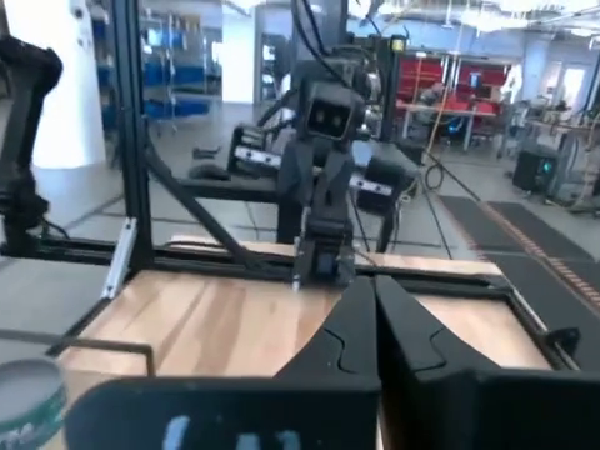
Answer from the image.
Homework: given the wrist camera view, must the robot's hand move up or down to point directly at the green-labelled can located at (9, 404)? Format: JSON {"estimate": "down"}
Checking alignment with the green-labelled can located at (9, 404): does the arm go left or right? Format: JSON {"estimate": "left"}
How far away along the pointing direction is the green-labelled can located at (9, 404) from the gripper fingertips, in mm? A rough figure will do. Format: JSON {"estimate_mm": 122}
